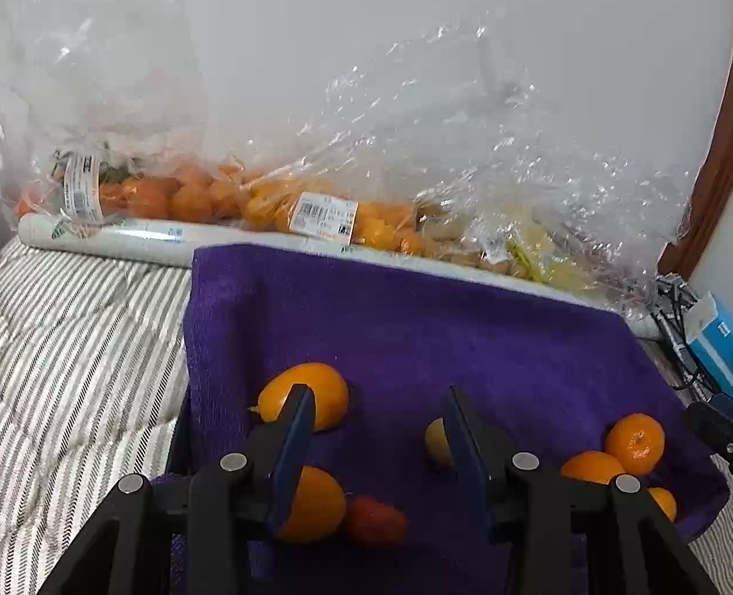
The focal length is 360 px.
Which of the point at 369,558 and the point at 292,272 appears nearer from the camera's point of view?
the point at 369,558

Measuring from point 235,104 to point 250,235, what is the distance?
0.531 ft

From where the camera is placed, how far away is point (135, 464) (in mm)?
127

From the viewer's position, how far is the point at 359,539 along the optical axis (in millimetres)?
114

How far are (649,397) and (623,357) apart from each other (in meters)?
0.047

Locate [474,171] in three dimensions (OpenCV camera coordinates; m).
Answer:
(0.105, -0.124, 0.324)

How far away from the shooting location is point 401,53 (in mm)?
264

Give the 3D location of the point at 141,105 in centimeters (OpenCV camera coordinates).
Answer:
(-17.6, -14.9, 20.7)

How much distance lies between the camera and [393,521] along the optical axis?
118mm

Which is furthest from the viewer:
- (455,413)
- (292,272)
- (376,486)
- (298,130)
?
(298,130)

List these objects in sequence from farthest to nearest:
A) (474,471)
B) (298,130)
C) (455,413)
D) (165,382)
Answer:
(298,130)
(165,382)
(455,413)
(474,471)

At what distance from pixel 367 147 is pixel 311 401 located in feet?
0.829

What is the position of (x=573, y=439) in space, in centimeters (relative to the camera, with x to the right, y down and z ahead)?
(13.4, 9.3, 19.1)

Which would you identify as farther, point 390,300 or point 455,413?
point 390,300

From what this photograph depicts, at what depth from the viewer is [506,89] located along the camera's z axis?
0.327m

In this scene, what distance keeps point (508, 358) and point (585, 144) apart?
13.33 inches

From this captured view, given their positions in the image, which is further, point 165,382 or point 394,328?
point 394,328

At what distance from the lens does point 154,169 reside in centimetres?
27.1

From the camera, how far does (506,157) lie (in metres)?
0.321

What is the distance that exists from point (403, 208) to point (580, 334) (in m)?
0.197

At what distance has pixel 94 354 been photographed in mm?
164

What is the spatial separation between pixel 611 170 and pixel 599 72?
0.145m

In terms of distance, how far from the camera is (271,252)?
8.58 inches
